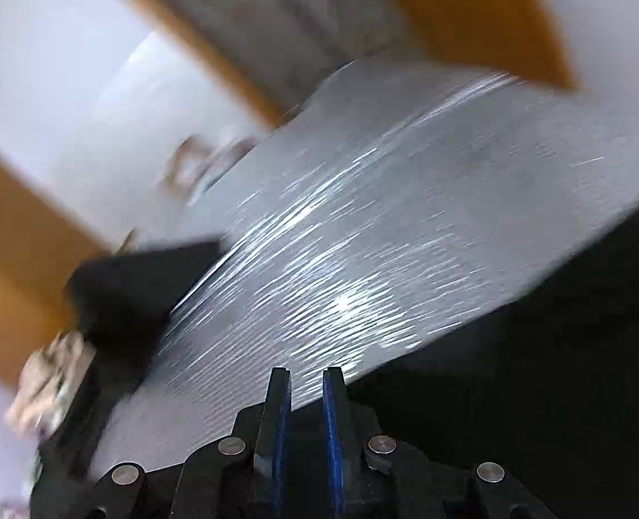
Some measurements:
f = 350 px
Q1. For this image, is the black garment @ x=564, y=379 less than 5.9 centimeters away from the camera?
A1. No.

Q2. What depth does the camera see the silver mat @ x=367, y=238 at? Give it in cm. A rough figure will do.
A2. About 22 centimeters from the camera.

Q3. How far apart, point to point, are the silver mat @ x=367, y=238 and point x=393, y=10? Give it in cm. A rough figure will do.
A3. Roughly 166 centimeters in a straight line.

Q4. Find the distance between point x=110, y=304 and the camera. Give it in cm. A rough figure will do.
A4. The camera is 34 centimeters from point x=110, y=304.

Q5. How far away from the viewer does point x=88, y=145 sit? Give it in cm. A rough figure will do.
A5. Looks like 123 centimeters.

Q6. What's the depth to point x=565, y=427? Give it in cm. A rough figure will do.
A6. Estimated at 9 centimeters.

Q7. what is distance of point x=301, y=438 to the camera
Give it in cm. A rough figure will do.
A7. Around 15 centimeters.

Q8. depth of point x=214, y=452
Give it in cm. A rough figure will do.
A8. That's 7 centimeters.

